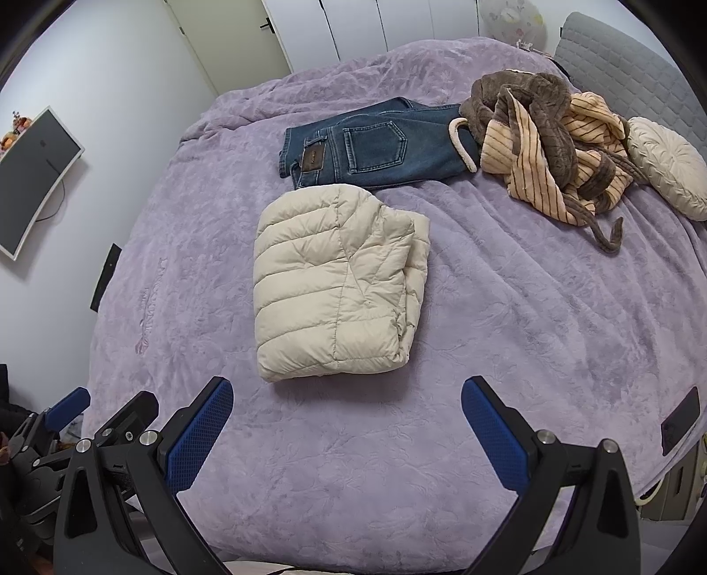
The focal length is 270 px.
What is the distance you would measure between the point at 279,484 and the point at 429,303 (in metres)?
0.350

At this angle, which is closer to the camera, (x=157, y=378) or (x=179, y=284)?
(x=157, y=378)

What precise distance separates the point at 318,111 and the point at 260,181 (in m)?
0.378

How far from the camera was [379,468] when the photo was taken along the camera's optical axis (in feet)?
0.976

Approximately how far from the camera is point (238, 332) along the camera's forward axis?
1.520ft

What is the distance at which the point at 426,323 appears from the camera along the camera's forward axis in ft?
1.235

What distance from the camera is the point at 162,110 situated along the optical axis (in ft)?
4.751

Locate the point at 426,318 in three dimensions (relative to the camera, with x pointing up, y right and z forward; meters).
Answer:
(-0.025, 0.114, 0.380)

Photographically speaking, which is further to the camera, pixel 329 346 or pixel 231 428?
pixel 231 428

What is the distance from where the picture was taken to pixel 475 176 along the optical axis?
48.6 centimetres

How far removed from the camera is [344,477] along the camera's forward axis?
304 mm

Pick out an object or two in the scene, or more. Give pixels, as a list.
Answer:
- grey padded headboard (619,58)
- round cream cushion (667,166)
- heaped brown striped robe (543,146)

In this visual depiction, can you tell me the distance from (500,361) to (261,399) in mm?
361

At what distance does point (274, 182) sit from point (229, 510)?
2.337 ft

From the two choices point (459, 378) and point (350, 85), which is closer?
point (459, 378)

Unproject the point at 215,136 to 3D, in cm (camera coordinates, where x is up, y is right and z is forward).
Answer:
(64.4, -51.7, 83.0)

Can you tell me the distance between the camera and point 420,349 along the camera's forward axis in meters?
0.362

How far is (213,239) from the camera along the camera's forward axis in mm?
578
